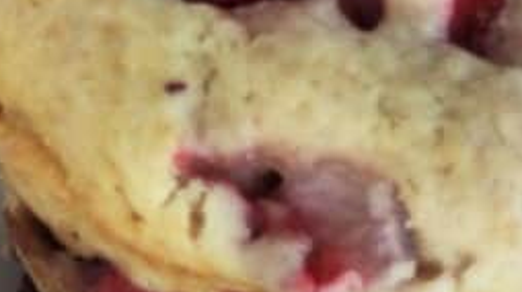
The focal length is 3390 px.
1. Find the depth of the diced strawberry piece at column 317, row 219. (Unit: millimetres) Digits only.
264
2. Quick one: depth of the strawberry muffin at column 391, row 95? (Unit: millimetres) Digits only.
264
3. I want to know how far point column 514, row 29 is from the diced strawberry piece at column 317, row 219. (Unit: millimetres) Digits only.
22
4. how far is point column 327, row 153 from the strawberry muffin at column 391, row 95 in real life
(Unit: millimetres) Digits only.
7
5. point column 514, row 29 further than 560 millimeters from cam
(Y/N)
N
